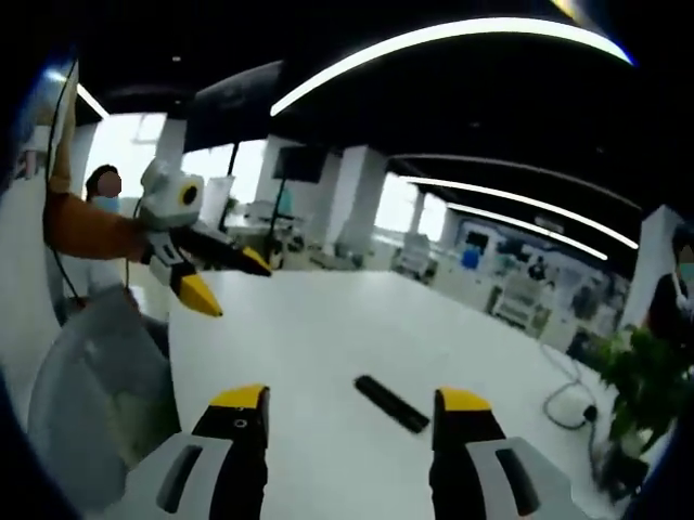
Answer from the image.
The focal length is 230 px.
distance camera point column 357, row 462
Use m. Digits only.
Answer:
0.22
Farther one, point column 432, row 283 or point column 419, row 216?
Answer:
point column 419, row 216
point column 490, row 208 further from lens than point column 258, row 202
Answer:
Yes.
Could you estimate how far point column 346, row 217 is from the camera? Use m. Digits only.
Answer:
4.21
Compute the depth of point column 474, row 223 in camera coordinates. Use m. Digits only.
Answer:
4.34
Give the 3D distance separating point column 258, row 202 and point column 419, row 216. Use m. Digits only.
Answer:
3.61
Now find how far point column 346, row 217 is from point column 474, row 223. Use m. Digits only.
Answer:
2.76
